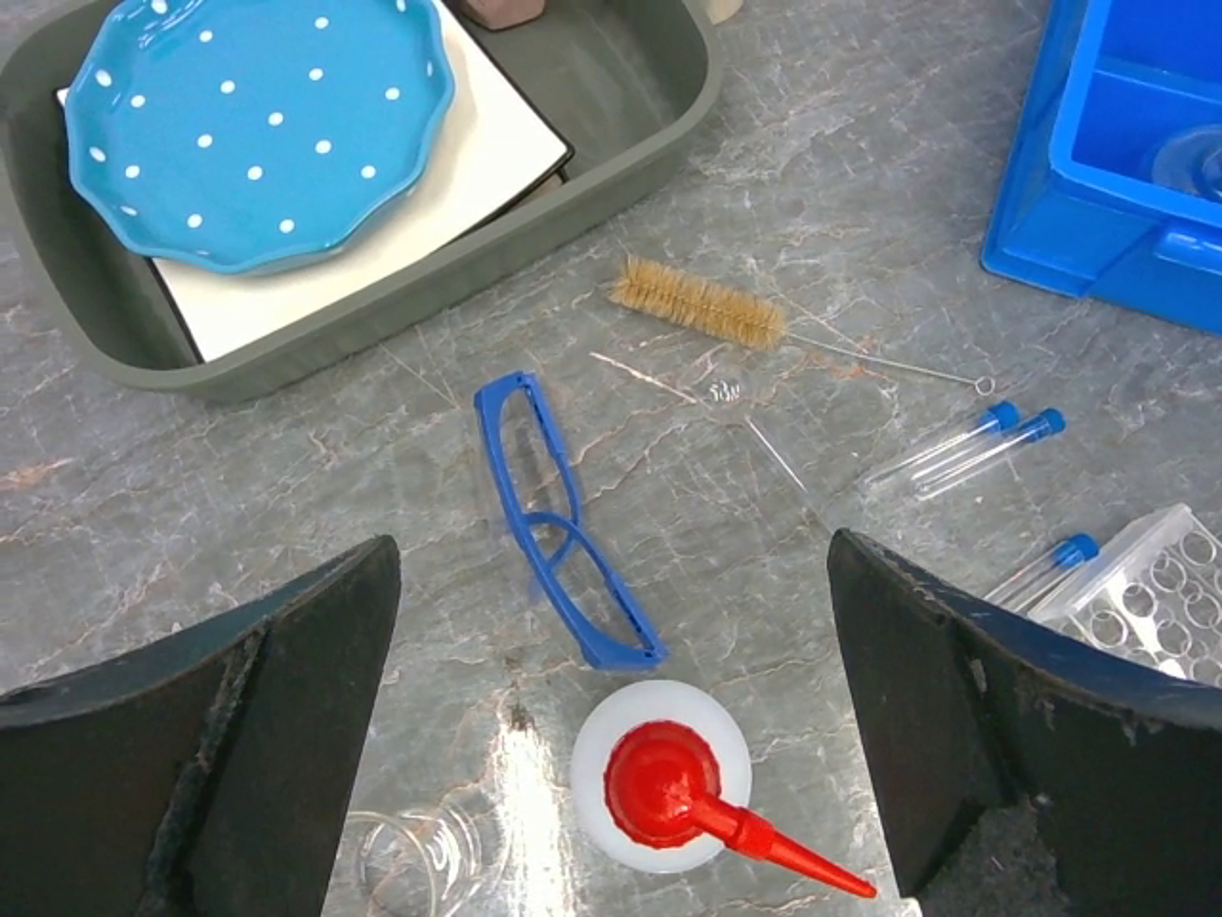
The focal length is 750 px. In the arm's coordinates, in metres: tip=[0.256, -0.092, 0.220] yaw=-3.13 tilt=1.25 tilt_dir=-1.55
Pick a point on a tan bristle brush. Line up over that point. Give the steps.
Tan bristle brush: pixel (652, 287)
Going straight down, the gripper lands at: (631, 656)
Offset right in the picture ≈ 0.013 m
Offset up in the picture ≈ 0.185 m
Picture right, in the arm's axes = (cos(yaw), sin(yaw)) = (cos(-3.13), sin(-3.13)) = (-1.000, -0.012)
Picture up, in the arm's axes = (-sin(yaw), cos(yaw)) = (0.012, -1.000)
Move = offset right × picture right + offset up × picture up = 0.013 × (-1.000, -0.012) + 0.185 × (0.012, -1.000) = (-0.011, -0.185) m
Target = tip + move = (0.256, -0.092) + (-0.011, -0.185) = (0.245, -0.277) m
Distance to move = √((-0.011)² + (-0.185)²) = 0.185 m
Lined up before moving (within 0.02 m)? 0.185 ≥ 0.02, so no
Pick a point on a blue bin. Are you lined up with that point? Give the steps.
Blue bin: pixel (1058, 228)
Going straight down, the gripper lands at: (631, 656)
Offset right in the picture ≈ 0.208 m
Offset up in the picture ≈ 0.195 m
Picture right, in the arm's axes = (cos(yaw), sin(yaw)) = (cos(-3.13), sin(-3.13)) = (-1.000, -0.012)
Picture up, in the arm's axes = (-sin(yaw), cos(yaw)) = (0.012, -1.000)
Move = offset right × picture right + offset up × picture up = 0.208 × (-1.000, -0.012) + 0.195 × (0.012, -1.000) = (-0.206, -0.197) m
Target = tip + move = (0.256, -0.092) + (-0.206, -0.197) = (0.050, -0.289) m
Distance to move = √((-0.206)² + (-0.197)²) = 0.285 m
Lined up (within 0.02 m)? 0.285 ≥ 0.02, so no
